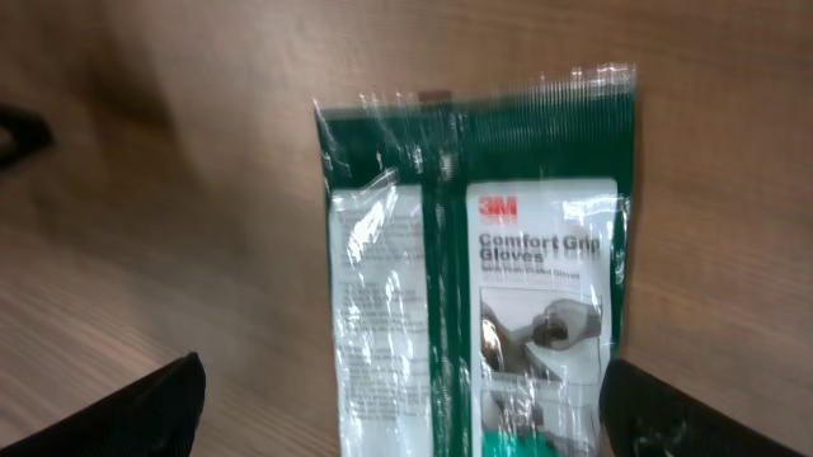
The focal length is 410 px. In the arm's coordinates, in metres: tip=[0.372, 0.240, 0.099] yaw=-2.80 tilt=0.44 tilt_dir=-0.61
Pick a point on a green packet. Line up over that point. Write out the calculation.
Green packet: at (478, 185)
Spot straight below the gripper: (460, 288)
Offset right in the picture ~ 0.007 m
Offset up in the picture ~ 0.046 m
Picture right, in the arm's axes = (cos(yaw), sin(yaw)) = (cos(-2.80), sin(-2.80)) = (-0.942, -0.335)
Picture up, in the arm's axes = (-sin(yaw), cos(yaw)) = (0.335, -0.942)
Move = offset right * picture right + offset up * picture up = 0.007 * (-0.942, -0.335) + 0.046 * (0.335, -0.942) = (0.009, -0.046) m
New position = tip + move = (0.372, 0.240) + (0.009, -0.046) = (0.381, 0.194) m
Length of the move = sqrt(0.009**2 + (-0.046)**2) = 0.047 m
Lined up before moving (within 0.02 m)? 0.047 >= 0.02, so no
